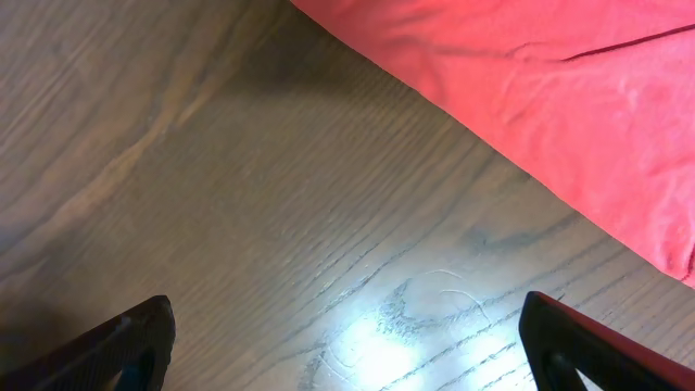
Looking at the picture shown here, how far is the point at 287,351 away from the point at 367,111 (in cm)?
17.4

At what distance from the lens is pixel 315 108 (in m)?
0.228

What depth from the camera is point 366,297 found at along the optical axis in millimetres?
237

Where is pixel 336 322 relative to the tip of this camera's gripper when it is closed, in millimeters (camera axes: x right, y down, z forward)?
(-5, 53, 147)

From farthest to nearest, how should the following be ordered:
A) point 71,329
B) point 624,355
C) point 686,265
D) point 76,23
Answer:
point 71,329, point 76,23, point 686,265, point 624,355

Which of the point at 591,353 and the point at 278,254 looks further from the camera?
the point at 278,254

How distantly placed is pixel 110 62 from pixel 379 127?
7.43 inches

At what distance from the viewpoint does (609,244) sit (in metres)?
0.219

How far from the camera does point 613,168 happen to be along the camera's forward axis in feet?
0.698

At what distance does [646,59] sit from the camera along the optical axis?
0.205 metres

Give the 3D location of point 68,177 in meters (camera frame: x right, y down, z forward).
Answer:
(-0.197, -0.012, 0.250)

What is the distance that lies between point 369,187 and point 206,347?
0.165 metres

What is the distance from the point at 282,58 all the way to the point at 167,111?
0.087 metres

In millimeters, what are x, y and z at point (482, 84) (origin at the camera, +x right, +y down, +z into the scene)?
(85, -67, 215)

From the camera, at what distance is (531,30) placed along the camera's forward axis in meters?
0.210

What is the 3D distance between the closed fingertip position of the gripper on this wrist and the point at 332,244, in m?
0.141

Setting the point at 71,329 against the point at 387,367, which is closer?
the point at 387,367

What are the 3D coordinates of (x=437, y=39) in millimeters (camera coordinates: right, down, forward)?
(57, -94, 215)

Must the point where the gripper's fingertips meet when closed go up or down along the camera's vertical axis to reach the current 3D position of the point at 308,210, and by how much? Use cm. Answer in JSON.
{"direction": "up", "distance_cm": 2.4}

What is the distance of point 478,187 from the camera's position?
223 millimetres

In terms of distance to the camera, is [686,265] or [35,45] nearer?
[686,265]

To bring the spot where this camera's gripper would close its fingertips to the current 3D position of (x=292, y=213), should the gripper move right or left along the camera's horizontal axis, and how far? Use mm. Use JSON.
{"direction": "left", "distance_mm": 34}

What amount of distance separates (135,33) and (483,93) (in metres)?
0.232

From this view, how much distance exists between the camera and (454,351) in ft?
0.773

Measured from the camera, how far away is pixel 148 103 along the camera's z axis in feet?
0.782

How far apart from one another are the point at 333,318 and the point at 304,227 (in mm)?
66

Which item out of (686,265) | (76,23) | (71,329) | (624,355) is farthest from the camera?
(71,329)
